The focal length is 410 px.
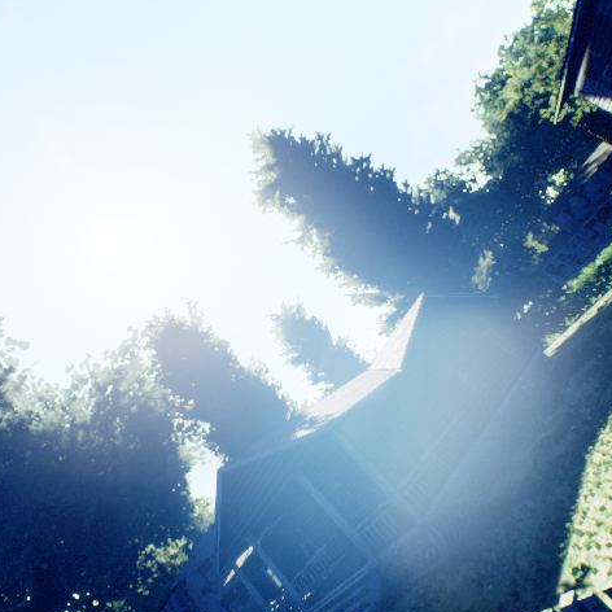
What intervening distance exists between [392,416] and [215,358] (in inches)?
585

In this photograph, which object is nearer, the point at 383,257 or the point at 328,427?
the point at 328,427

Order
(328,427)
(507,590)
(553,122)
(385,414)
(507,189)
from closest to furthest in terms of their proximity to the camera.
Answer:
(507,590)
(328,427)
(385,414)
(553,122)
(507,189)

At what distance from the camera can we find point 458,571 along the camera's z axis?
901cm

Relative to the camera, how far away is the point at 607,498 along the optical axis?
21.1ft

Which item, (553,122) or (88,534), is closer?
(553,122)

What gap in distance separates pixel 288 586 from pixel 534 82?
174 feet

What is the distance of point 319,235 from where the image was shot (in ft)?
103

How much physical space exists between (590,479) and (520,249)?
18.9m

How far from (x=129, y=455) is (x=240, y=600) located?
1990 cm

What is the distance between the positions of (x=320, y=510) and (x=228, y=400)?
9519 mm

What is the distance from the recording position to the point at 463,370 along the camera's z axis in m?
17.2

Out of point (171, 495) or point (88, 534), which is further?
point (171, 495)

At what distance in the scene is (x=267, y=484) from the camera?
554 inches

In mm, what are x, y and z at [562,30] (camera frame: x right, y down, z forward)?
(22321, -23814, 38342)

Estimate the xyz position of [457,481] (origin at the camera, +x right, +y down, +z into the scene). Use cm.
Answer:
(457, 534, 1218)

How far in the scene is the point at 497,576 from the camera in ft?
23.9

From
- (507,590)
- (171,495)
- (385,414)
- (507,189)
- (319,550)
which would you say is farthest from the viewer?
(507,189)

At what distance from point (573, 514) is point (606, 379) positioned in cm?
650

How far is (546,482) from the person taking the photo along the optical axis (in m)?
8.92

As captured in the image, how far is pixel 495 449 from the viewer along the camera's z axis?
550 inches

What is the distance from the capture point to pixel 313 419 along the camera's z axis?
45.1ft

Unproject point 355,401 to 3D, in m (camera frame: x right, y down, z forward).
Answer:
(1.51, 2.91, 12.36)
